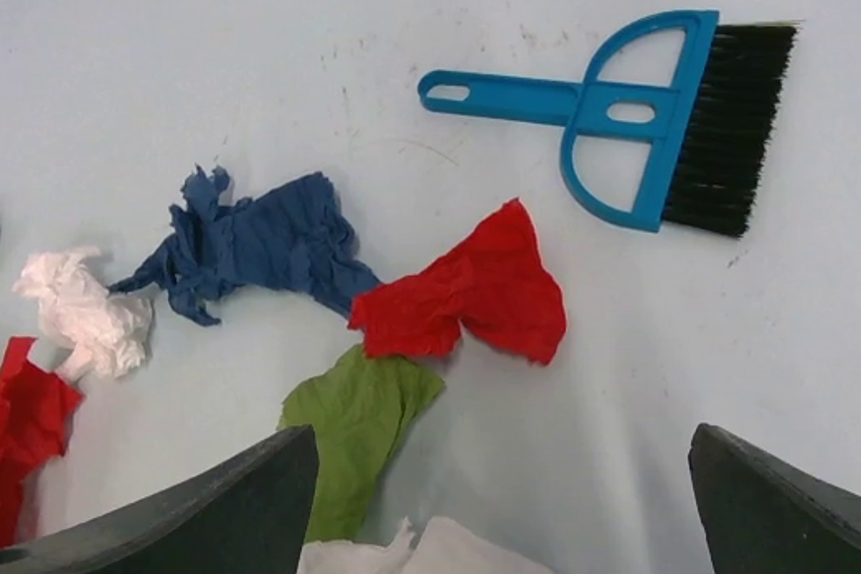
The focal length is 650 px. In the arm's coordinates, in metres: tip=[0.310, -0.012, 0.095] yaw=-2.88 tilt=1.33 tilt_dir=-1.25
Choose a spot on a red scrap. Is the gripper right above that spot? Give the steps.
Red scrap: at (469, 291)
Going straight down, the gripper lands at: (554, 508)
Error right in the picture ≈ -0.027 m
Error up in the picture ≈ 0.080 m
Picture right, in the arm's axes = (cos(yaw), sin(yaw)) = (cos(-2.88), sin(-2.88)) = (-0.966, -0.259)
Picture up, in the arm's axes = (-sin(yaw), cos(yaw)) = (0.259, -0.966)
Move = error right · picture right + error up · picture up = -0.027 · (-0.966, -0.259) + 0.080 · (0.259, -0.966) = (0.047, -0.070) m
New position = tip + move = (0.310, -0.012) + (0.047, -0.070) = (0.357, -0.082) m
Length of the move = √(0.047² + (-0.070)²) = 0.084 m
Lined up (within 0.02 m)? 0.084 ≥ 0.02, so no
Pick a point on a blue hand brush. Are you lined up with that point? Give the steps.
Blue hand brush: at (665, 117)
Going straight down, the gripper lands at: (554, 508)
Error right in the picture ≈ 0.054 m
Error up in the picture ≈ 0.156 m
Picture right, in the arm's axes = (cos(yaw), sin(yaw)) = (cos(-2.88), sin(-2.88)) = (-0.966, -0.259)
Picture up, in the arm's axes = (-sin(yaw), cos(yaw)) = (0.259, -0.966)
Move = error right · picture right + error up · picture up = 0.054 · (-0.966, -0.259) + 0.156 · (0.259, -0.966) = (-0.012, -0.165) m
New position = tip + move = (0.310, -0.012) + (-0.012, -0.165) = (0.298, -0.177) m
Length of the move = √((-0.012)² + (-0.165)²) = 0.165 m
Lined up (within 0.02 m)? 0.165 ≥ 0.02, so no
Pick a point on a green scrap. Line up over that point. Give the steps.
Green scrap: at (360, 416)
Going straight down, the gripper lands at: (554, 508)
Error right in the picture ≈ -0.065 m
Error up in the picture ≈ 0.032 m
Picture right, in the arm's axes = (cos(yaw), sin(yaw)) = (cos(-2.88), sin(-2.88)) = (-0.966, -0.259)
Picture up, in the arm's axes = (-sin(yaw), cos(yaw)) = (0.259, -0.966)
Move = error right · picture right + error up · picture up = -0.065 · (-0.966, -0.259) + 0.032 · (0.259, -0.966) = (0.071, -0.014) m
New position = tip + move = (0.310, -0.012) + (0.071, -0.014) = (0.381, -0.026) m
Length of the move = √(0.071² + (-0.014)²) = 0.072 m
Lined up before the move (within 0.02 m)? 0.072 ≥ 0.02, so no
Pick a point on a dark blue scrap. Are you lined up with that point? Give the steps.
Dark blue scrap: at (261, 249)
Going straight down, the gripper lands at: (554, 508)
Error right in the picture ≈ -0.122 m
Error up in the picture ≈ 0.114 m
Picture right, in the arm's axes = (cos(yaw), sin(yaw)) = (cos(-2.88), sin(-2.88)) = (-0.966, -0.259)
Picture up, in the arm's axes = (-sin(yaw), cos(yaw)) = (0.259, -0.966)
Move = error right · picture right + error up · picture up = -0.122 · (-0.966, -0.259) + 0.114 · (0.259, -0.966) = (0.147, -0.079) m
New position = tip + move = (0.310, -0.012) + (0.147, -0.079) = (0.457, -0.091) m
Length of the move = √(0.147² + (-0.079)²) = 0.167 m
Lined up (within 0.02 m)? 0.167 ≥ 0.02, so no
